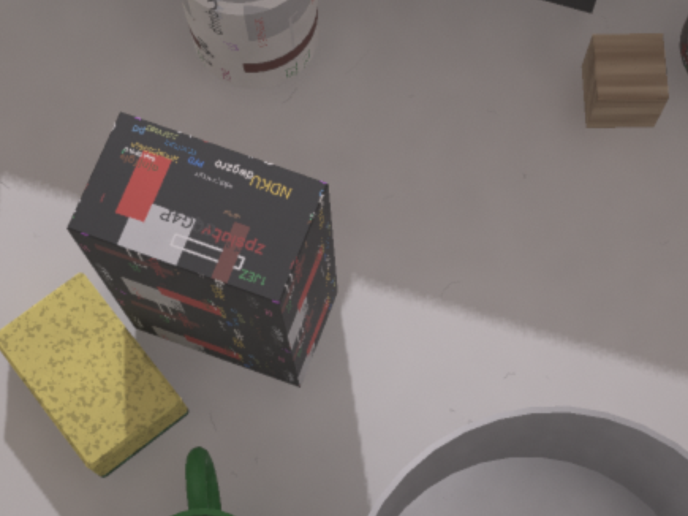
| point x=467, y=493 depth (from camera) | 0.690 m |
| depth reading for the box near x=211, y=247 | 0.561 m |
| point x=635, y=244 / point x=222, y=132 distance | 0.251 m |
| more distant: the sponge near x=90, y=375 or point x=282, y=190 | The sponge near x=90, y=375 |
